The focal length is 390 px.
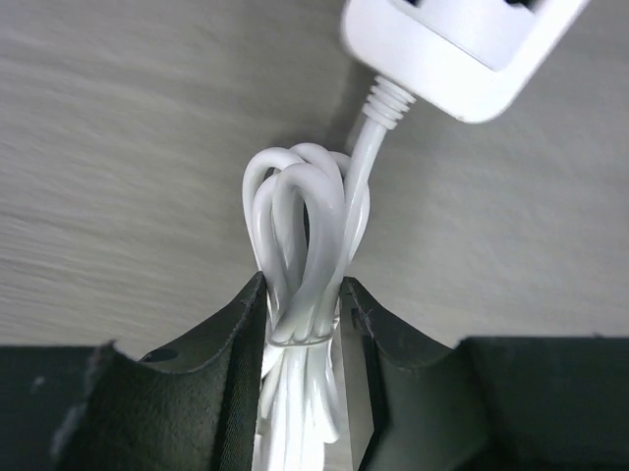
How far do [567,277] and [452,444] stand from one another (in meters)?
0.152

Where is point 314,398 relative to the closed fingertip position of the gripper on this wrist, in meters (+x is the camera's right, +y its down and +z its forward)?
(0.003, 0.048, 0.008)

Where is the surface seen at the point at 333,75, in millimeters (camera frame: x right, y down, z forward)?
(6, -55, 130)

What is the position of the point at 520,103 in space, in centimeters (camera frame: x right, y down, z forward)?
(7.0, -4.6, 13.0)

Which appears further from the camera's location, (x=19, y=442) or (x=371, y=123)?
(x=371, y=123)

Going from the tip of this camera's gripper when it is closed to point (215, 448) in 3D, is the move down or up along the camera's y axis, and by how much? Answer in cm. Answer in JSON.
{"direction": "down", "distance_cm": 1.7}

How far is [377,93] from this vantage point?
0.116m

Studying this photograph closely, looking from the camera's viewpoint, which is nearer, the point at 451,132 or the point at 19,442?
the point at 19,442

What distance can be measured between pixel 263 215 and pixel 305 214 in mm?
15

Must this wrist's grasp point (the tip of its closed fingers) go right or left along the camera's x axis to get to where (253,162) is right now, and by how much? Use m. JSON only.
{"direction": "left", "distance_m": 0.019}

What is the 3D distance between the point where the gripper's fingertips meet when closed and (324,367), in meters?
0.036

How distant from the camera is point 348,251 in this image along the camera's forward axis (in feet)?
0.449

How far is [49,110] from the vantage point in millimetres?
142

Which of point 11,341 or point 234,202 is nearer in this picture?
point 234,202

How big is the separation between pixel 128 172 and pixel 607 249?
19.4 cm

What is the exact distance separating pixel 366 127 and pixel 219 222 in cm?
7.2

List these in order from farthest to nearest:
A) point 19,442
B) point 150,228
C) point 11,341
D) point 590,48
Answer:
point 11,341, point 150,228, point 590,48, point 19,442

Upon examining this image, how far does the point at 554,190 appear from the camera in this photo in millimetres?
144

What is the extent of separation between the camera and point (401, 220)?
0.153 metres

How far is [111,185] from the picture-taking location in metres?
0.154

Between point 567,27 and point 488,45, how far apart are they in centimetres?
4.5

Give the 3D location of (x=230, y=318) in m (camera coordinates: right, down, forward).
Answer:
(-0.022, 0.021, 0.100)

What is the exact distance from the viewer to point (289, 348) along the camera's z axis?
14.8cm

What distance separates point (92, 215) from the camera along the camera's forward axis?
161mm

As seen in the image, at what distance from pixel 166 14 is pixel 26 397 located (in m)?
0.130

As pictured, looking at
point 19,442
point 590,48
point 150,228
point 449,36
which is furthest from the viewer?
point 150,228

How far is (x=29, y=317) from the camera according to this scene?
190 millimetres
